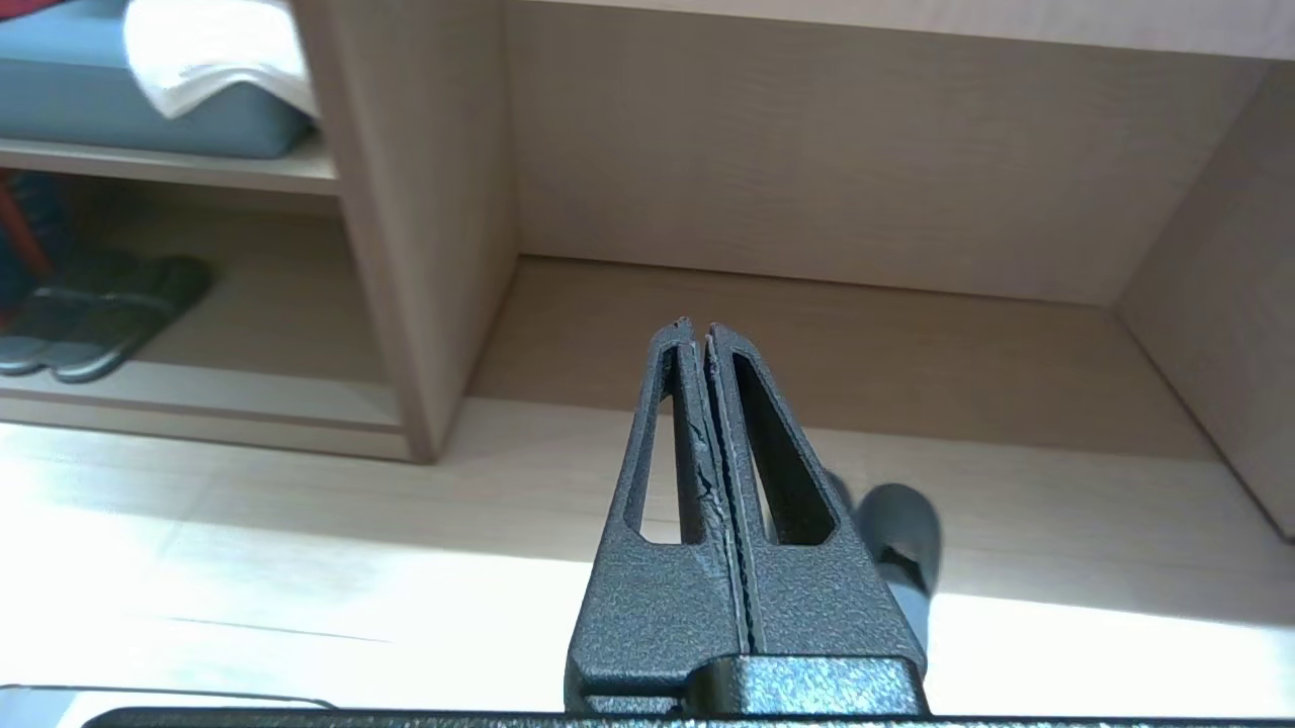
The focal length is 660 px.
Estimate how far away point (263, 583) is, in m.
0.776
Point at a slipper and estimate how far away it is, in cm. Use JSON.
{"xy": [155, 294], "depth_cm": 98.9}
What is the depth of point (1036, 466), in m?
0.962
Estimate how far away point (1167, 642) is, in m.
0.773
